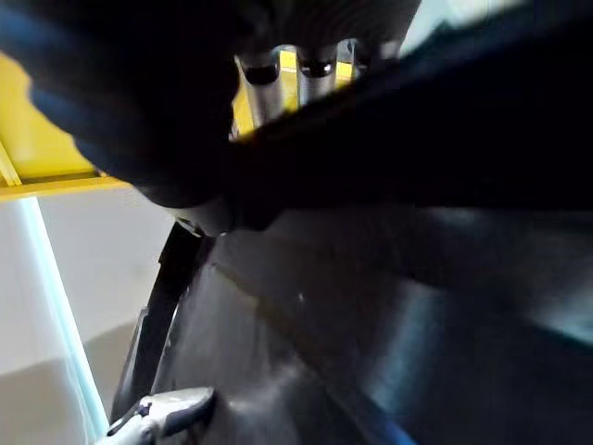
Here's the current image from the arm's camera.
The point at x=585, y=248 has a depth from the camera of 56 millimeters.
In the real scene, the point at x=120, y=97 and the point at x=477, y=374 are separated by 95 millimeters, point to point.
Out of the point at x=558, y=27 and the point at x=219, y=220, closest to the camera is the point at x=558, y=27.
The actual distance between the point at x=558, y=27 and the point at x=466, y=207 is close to 40 millimeters.
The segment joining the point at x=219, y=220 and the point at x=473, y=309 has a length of 72 millimeters.
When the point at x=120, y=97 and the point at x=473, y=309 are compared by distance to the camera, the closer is the point at x=120, y=97.
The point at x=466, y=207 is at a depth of 63 millimeters.
